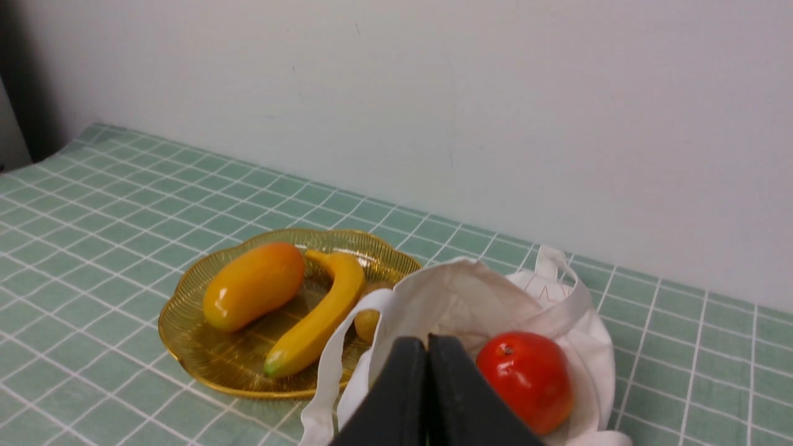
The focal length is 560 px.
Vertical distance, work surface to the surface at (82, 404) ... 0.0 inches
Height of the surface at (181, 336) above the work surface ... 0.9 inches
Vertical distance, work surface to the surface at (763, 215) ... 4.2 inches
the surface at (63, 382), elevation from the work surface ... 0.0 inches
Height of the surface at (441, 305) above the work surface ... 3.0 inches
